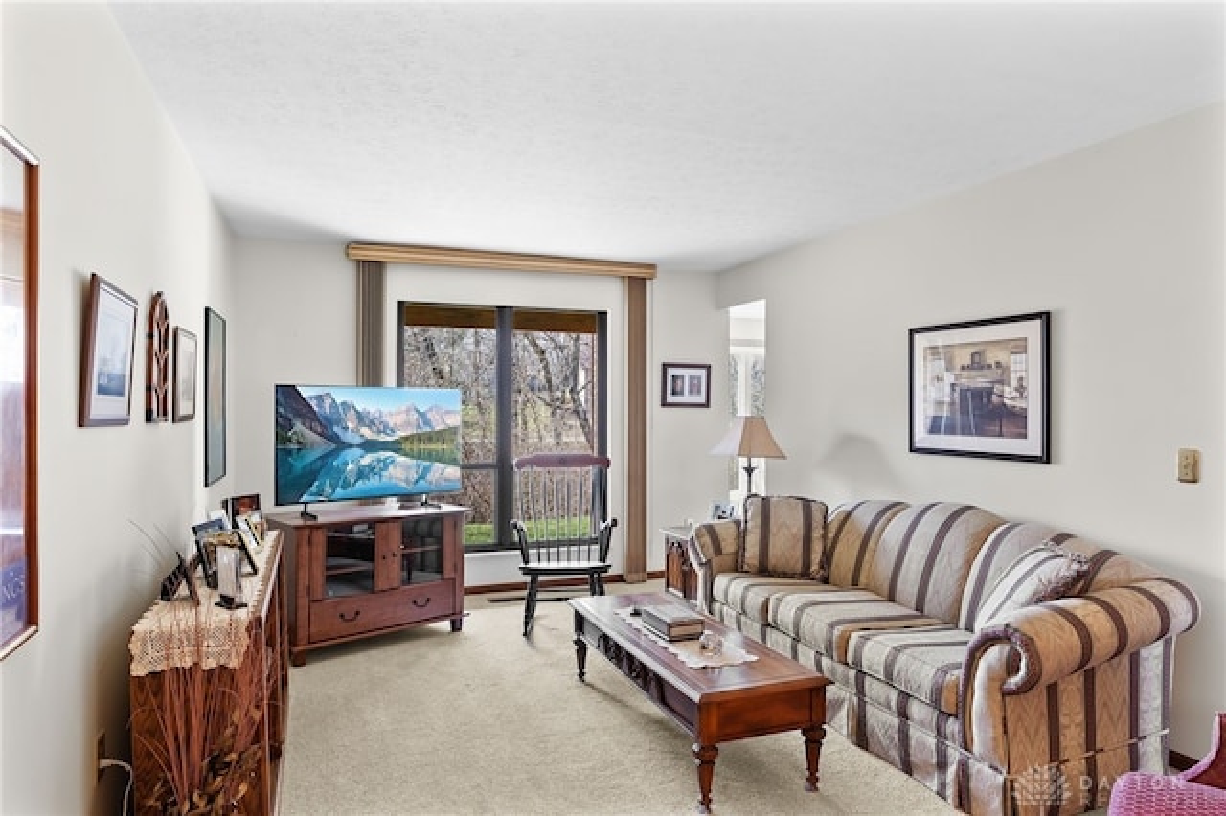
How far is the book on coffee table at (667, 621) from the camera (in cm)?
336.3
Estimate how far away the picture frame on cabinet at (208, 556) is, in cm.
262.9
